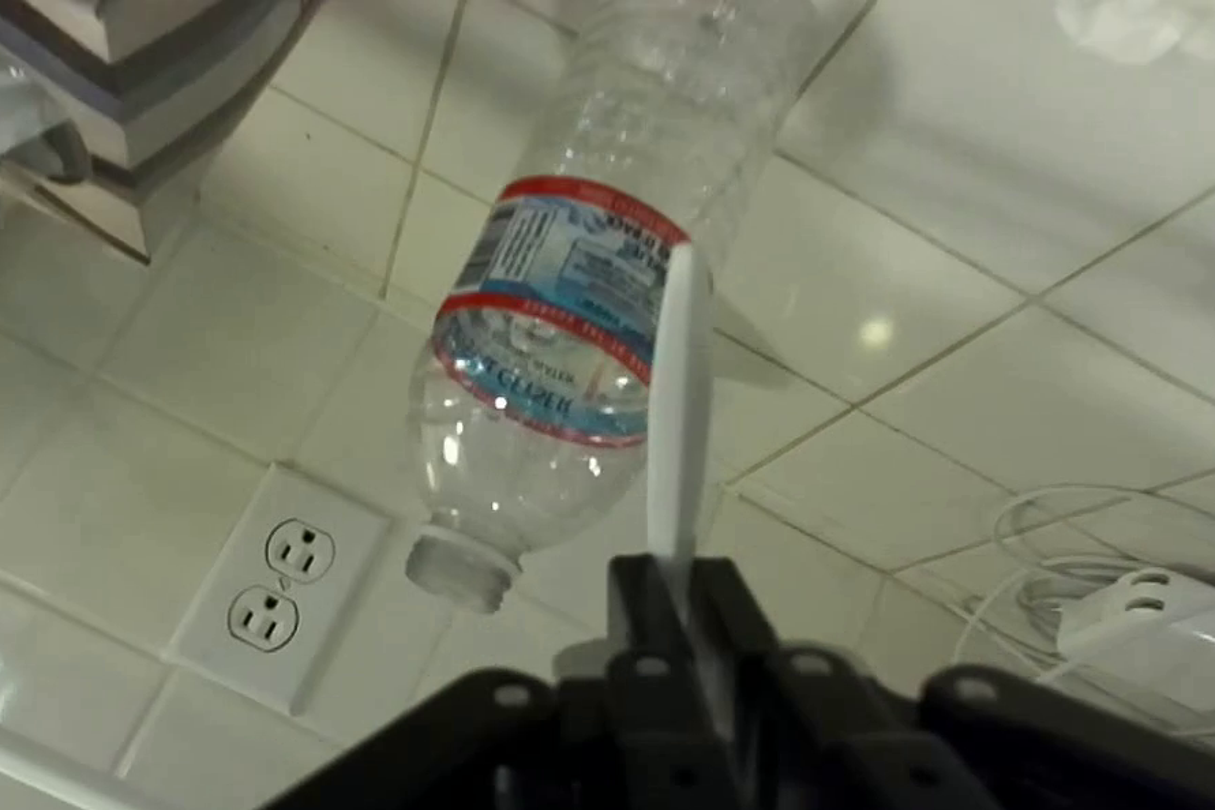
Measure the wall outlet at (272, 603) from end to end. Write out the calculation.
Physical size ≈ 11.0 cm
Edge pixels: (230, 686), (331, 490)
Size in pixels = √((331 - 230)² + (686 - 490)²) = 220 px
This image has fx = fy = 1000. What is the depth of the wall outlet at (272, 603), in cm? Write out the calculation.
Depth = focal length × physical size / size in pixels = 1000 × 11.0 / 220 = 50.0 cm
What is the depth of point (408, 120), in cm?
40.6
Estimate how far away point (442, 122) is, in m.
0.398
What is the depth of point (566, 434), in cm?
23.2
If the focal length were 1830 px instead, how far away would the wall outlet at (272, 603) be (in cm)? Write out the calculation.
Depth = focal length × physical size / size in pixels = 1830 × 11.0 / 220 = 91.5 cm
